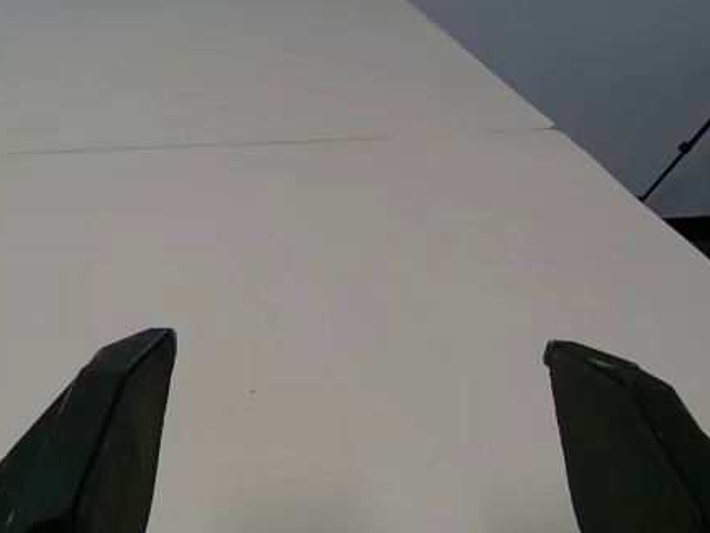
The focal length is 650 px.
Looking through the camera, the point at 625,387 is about 3.9 inches away.
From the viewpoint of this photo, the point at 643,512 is 3.5 inches away.
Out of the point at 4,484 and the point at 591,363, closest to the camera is the point at 4,484.
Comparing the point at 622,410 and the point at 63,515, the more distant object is the point at 622,410.
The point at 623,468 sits 3.7 inches from the camera.
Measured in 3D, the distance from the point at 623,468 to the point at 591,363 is 0.8 inches.
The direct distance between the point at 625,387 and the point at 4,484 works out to 3.4 inches.
